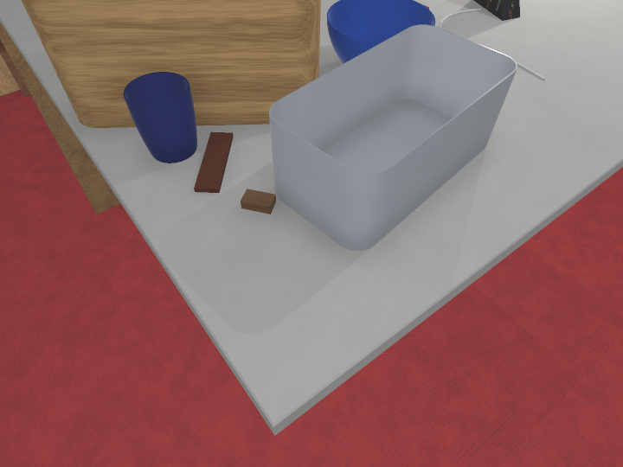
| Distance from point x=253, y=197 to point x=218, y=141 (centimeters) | 12.9cm |
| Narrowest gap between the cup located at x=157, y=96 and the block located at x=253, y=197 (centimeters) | 10.9cm |
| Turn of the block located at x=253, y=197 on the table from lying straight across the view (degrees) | 15° |
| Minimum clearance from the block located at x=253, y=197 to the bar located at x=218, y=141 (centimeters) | 3.6cm |
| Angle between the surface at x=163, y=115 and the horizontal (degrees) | 89° |
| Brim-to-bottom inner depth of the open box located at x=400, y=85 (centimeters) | 11.6cm |
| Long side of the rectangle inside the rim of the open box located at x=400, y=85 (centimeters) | 29.5cm |
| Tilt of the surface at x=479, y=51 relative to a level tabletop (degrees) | 90° |
